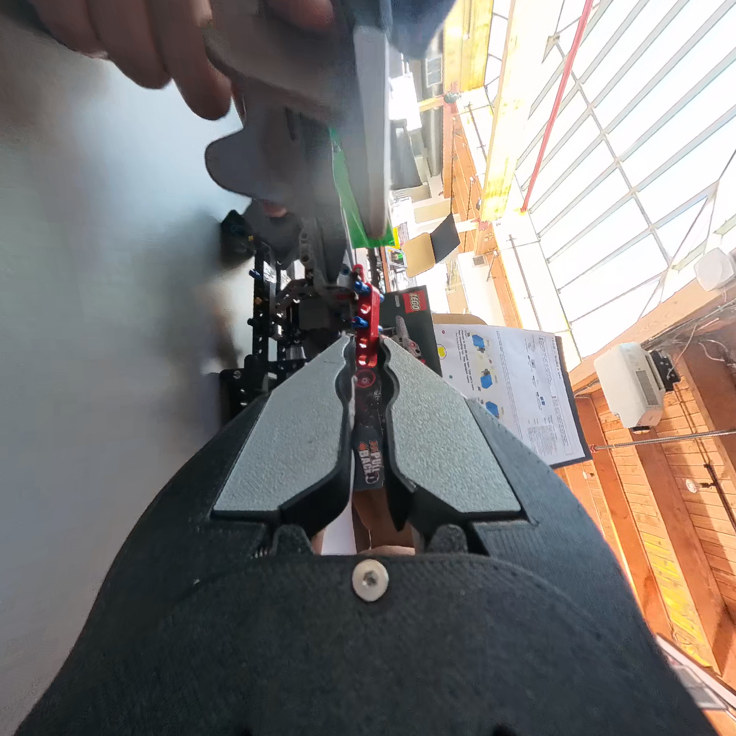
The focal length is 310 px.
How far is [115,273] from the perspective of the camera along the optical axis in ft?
0.431

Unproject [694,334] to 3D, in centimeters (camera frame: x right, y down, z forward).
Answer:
(292.5, -29.7, 276.4)

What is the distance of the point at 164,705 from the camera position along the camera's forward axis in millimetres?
38

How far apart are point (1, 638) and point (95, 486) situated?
4.1cm

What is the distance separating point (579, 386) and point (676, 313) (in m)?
2.203

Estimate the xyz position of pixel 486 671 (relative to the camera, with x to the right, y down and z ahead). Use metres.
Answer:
(0.016, 0.040, 0.041)

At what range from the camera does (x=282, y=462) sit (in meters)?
0.074

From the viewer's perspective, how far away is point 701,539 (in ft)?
10.986

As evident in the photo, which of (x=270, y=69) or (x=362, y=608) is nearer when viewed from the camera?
(x=362, y=608)

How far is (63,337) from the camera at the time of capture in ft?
0.355

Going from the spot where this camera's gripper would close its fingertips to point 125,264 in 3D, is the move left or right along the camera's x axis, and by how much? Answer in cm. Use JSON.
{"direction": "left", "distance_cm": 10.7}

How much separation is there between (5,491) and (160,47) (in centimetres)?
16.1

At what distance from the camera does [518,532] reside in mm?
61

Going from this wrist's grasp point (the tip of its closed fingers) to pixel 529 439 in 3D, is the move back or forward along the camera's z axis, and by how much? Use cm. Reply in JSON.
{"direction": "forward", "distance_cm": 43.3}

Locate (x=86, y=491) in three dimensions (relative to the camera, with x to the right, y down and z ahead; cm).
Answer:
(-9.8, 4.3, 10.7)

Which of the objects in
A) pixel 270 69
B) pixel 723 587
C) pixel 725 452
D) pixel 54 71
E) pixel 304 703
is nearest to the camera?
pixel 304 703

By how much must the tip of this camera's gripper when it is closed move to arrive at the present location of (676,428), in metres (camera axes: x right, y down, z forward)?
(3.419, 0.687, 3.266)

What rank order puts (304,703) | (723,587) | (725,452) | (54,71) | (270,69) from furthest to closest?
1. (723,587)
2. (725,452)
3. (54,71)
4. (270,69)
5. (304,703)

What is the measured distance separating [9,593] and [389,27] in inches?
8.19

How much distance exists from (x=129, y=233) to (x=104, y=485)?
0.356 ft

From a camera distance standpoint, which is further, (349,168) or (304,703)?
(349,168)

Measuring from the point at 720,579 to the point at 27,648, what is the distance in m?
5.326

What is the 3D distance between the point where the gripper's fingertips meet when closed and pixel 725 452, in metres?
3.889

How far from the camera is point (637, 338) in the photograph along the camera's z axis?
116.34 inches

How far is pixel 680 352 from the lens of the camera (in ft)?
8.838

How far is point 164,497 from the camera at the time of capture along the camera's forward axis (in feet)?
0.216
